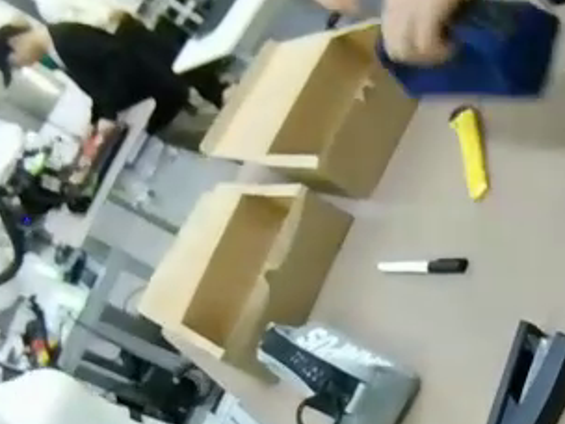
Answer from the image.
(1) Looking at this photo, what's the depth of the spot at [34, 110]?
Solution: Approximately 6.26 metres.
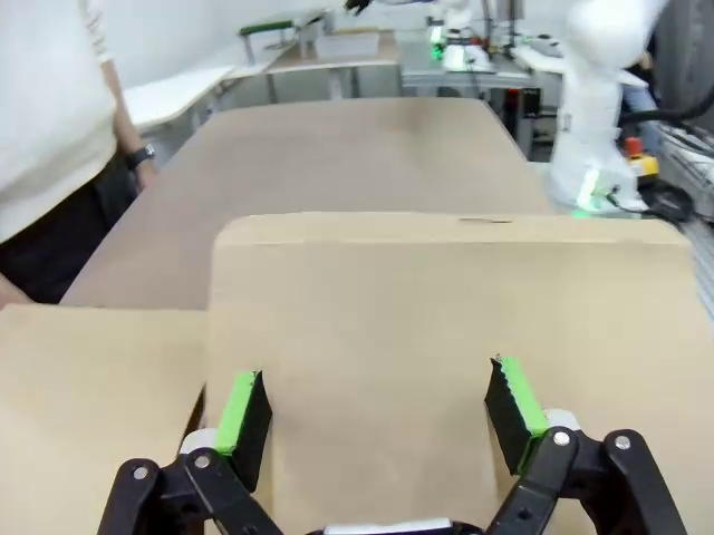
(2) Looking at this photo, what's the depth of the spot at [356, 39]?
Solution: Approximately 1.44 metres.
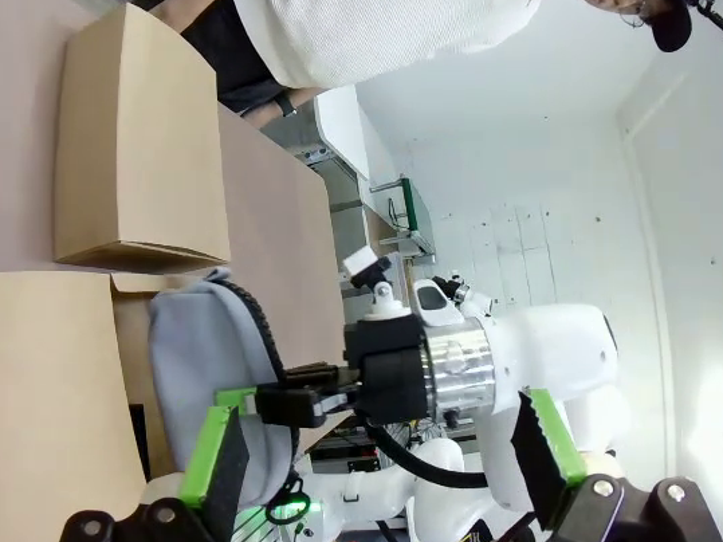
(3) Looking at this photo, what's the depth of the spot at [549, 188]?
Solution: Approximately 3.26 metres.
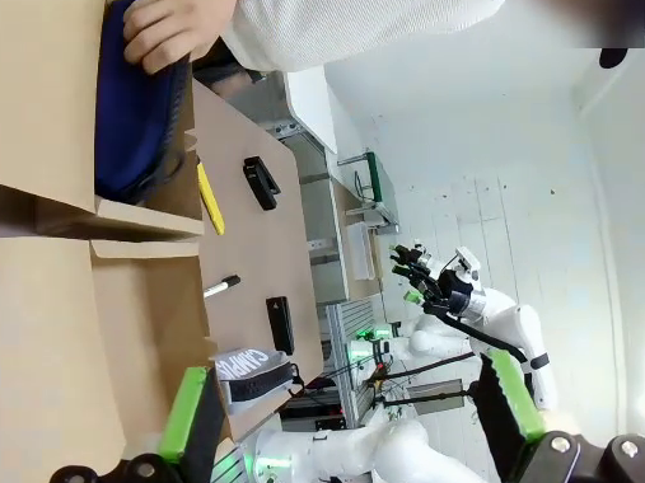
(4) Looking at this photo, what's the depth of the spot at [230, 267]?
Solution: Approximately 0.78 metres.
